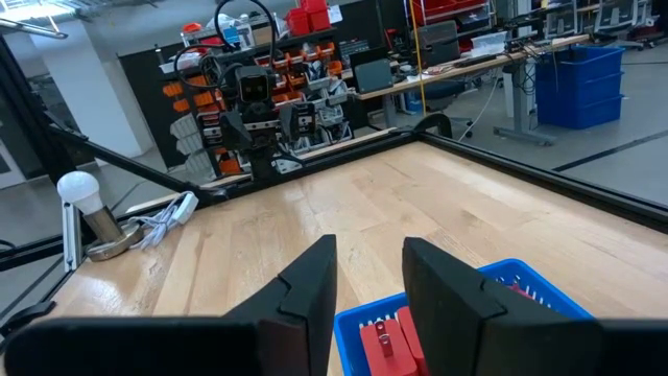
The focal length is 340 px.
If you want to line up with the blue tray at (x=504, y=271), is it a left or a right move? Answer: right
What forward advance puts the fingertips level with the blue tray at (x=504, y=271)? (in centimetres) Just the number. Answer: 12.2
